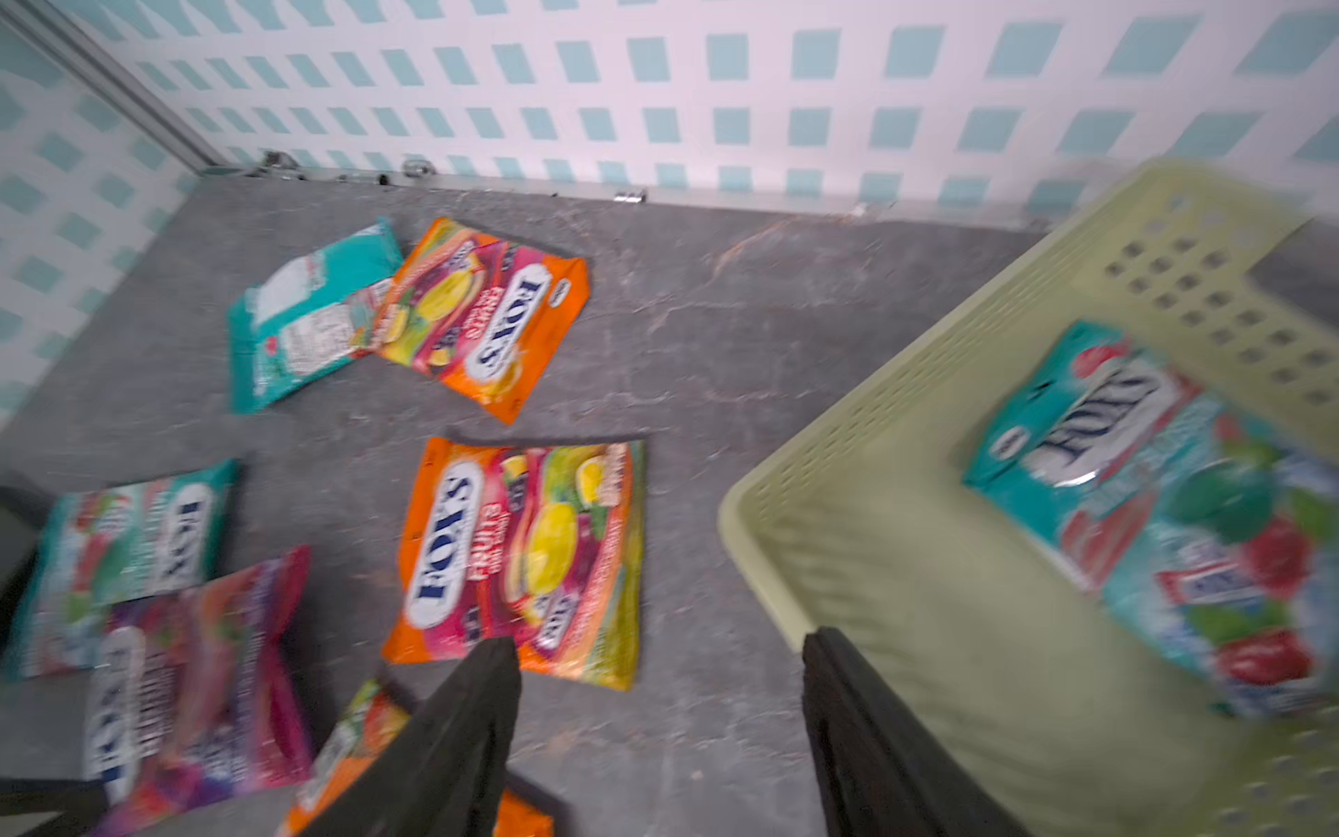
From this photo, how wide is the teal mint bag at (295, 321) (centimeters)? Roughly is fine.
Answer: about 16 centimeters
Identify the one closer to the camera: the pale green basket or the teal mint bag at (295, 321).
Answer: the pale green basket
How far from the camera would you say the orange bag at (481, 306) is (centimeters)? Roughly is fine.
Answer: about 37 centimeters
